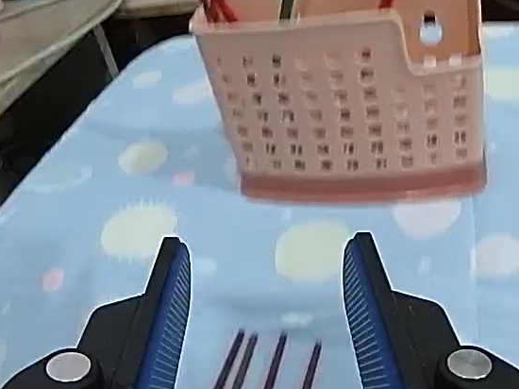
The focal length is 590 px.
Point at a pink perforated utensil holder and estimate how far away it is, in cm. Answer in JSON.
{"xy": [354, 101], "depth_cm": 36.9}
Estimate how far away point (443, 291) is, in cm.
33.0
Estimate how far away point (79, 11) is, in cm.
75.0
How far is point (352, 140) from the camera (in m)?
0.39
